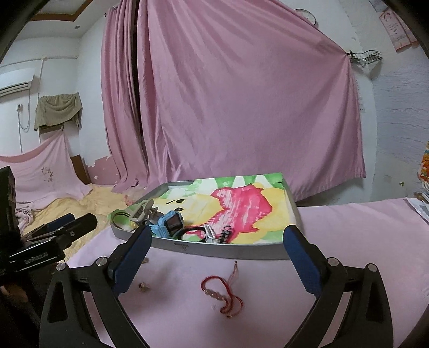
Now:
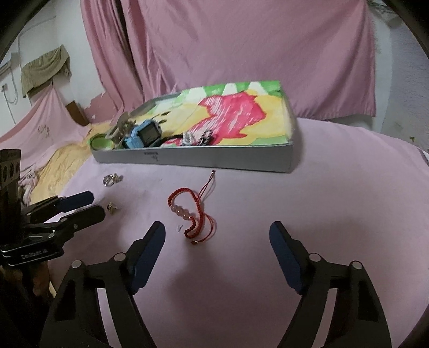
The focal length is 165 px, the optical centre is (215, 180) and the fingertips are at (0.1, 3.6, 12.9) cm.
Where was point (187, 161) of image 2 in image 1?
[213, 254]
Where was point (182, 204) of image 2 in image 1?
[213, 288]
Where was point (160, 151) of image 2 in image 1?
[190, 244]
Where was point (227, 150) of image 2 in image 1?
[247, 247]
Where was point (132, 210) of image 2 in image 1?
[165, 291]
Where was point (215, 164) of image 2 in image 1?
[237, 256]
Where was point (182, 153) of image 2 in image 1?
[209, 247]
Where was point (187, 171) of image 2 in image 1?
[213, 261]
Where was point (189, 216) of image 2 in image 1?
[222, 297]
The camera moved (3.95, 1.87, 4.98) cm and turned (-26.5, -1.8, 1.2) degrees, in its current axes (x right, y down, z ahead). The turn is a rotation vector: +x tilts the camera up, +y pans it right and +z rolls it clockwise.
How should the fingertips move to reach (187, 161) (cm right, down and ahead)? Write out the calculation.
Same point in image 1: (213, 254)
Lens distortion: small
Corrected for the turn = (213, 254) rotated by (26.5, 1.8, -1.2) degrees = (219, 173)
Parallax in x = 219 − 187 = 32 px
Pixels from centre = 219 − 215 = 4 px
Depth = (focal length × move right − pixels from centre × move ahead) / parallax = (165 × 3.95 − 4 × 4.98) / 32 = (651.75 − 19.92) / 32 = 631.83 / 32 = 19.7 cm
Right of the camera = (x − centre x) × depth / focal length = (187 − 215) × 19.7 / 165 = -3.3 cm
Down from the camera = (y − centre y) × depth / focal length = (161 − 180) × 19.7 / 165 = -2.3 cm
From the fingertips = (right, down, depth) − fingertips = (-3.3, -2.3, 19.7) − (0.1, 3.6, 12.9) = (-3.4, -5.9, 6.8) cm
If I closed now, would that point be between the fingertips? no
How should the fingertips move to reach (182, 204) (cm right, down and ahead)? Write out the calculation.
Same point in image 1: (213, 288)
Lens distortion: large, but it mostly cancels out here
Corrected for the turn = (213, 288) rotated by (26.5, 1.8, -1.2) degrees = (219, 199)
Parallax in x = 219 − 182 = 37 px
Pixels from centre = 219 − 215 = 4 px
Depth = (focal length × move right − pixels from centre × move ahead) / parallax = (165 × 3.95 − 4 × 4.98) / 37 = (651.75 − 19.92) / 37 = 631.83 / 37 = 17.1 cm
Right of the camera = (x − centre x) × depth / focal length = (182 − 215) × 17.1 / 165 = -3.4 cm
Down from the camera = (y − centre y) × depth / focal length = (204 − 180) × 17.1 / 165 = 2.5 cm
From the fingertips = (right, down, depth) − fingertips = (-3.4, 2.5, 17.1) − (0.1, 3.6, 12.9) = (-3.5, -1.1, 4.2) cm
If I closed now, would that point be between the fingertips? no
